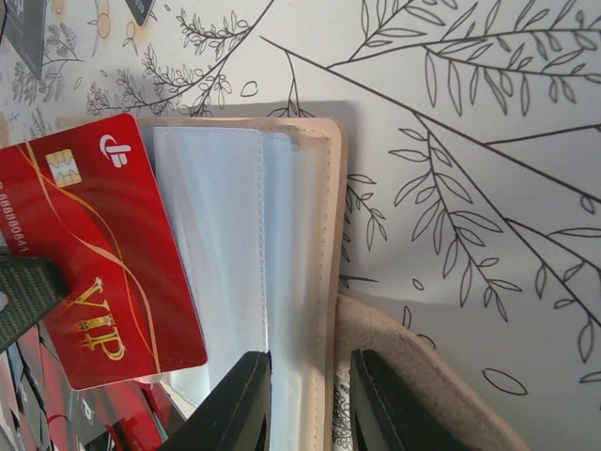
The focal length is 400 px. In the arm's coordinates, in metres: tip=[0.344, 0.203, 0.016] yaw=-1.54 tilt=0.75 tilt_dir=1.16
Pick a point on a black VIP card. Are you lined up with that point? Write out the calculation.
Black VIP card: pixel (17, 27)
Spot straight below the gripper: (330, 364)
Offset right in the image ≈ -0.220 m
Offset up in the image ≈ 0.128 m
Image right, in the arm's axes = (cos(yaw), sin(yaw)) = (cos(-1.54), sin(-1.54)) = (0.031, -1.000)
Image up, in the arm's axes = (-sin(yaw), cos(yaw)) = (1.000, 0.031)
Move = offset right · image right + offset up · image up = -0.220 · (0.031, -1.000) + 0.128 · (1.000, 0.031) = (0.121, 0.224) m
Goal = tip + move = (0.344, 0.203) + (0.121, 0.224) = (0.465, 0.427) m
Distance to move = √(0.121² + 0.224²) = 0.255 m
Lined up (within 0.02 m)? 0.255 ≥ 0.02, so no
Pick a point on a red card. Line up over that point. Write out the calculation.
Red card: pixel (75, 202)
Spot straight below the gripper: (330, 364)
Offset right in the image ≈ -0.084 m
Offset up in the image ≈ 0.038 m
Image right, in the arm's axes = (cos(yaw), sin(yaw)) = (cos(-1.54), sin(-1.54)) = (0.031, -1.000)
Image up, in the arm's axes = (-sin(yaw), cos(yaw)) = (1.000, 0.031)
Move = offset right · image right + offset up · image up = -0.084 · (0.031, -1.000) + 0.038 · (1.000, 0.031) = (0.035, 0.085) m
Goal = tip + move = (0.344, 0.203) + (0.035, 0.085) = (0.379, 0.288) m
Distance to move = √(0.035² + 0.085²) = 0.092 m
Already lined up (within 0.02 m)? 0.092 ≥ 0.02, so no
